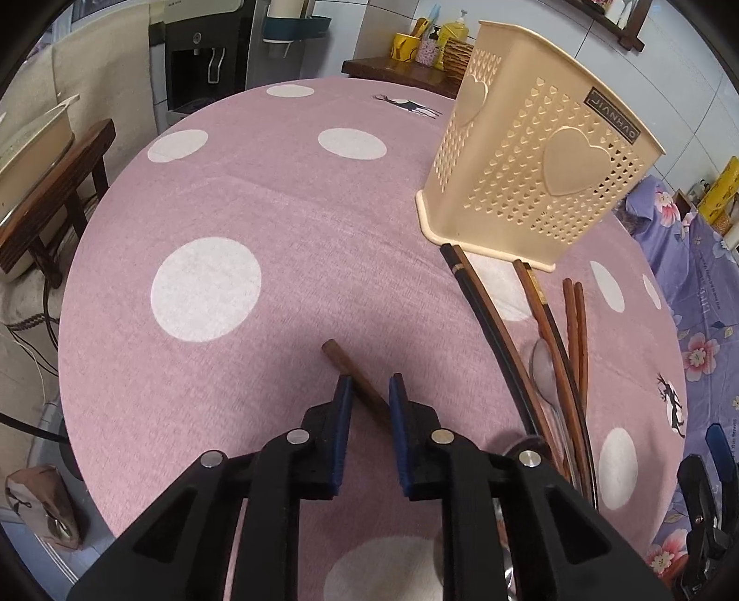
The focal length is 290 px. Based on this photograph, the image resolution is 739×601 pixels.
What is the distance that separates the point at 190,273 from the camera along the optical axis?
0.464 ft

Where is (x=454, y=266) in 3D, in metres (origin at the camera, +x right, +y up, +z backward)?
(0.056, 0.023, -0.182)

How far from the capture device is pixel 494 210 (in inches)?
6.72

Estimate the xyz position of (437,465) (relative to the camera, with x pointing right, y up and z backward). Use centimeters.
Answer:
(1.9, -4.6, -6.9)

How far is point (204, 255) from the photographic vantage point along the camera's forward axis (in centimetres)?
15.0

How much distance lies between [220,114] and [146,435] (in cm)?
34.1

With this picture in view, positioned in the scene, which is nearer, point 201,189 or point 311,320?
point 311,320

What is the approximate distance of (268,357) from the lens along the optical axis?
128 mm

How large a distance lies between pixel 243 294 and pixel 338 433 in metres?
0.096

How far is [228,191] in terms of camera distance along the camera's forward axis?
0.183m

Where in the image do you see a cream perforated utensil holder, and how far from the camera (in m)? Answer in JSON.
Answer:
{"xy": [532, 166], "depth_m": 0.136}

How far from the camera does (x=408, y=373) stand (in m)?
0.140

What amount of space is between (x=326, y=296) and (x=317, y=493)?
105 millimetres

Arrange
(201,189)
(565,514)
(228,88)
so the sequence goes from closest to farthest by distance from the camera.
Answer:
1. (565,514)
2. (201,189)
3. (228,88)

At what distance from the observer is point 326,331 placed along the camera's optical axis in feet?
0.467

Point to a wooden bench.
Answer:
[54, 184]

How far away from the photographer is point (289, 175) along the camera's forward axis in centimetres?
20.5

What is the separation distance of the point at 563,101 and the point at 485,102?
0.044 metres

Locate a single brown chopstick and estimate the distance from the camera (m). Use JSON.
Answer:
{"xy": [344, 365], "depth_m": 0.134}

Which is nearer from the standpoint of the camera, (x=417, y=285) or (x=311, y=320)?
(x=311, y=320)
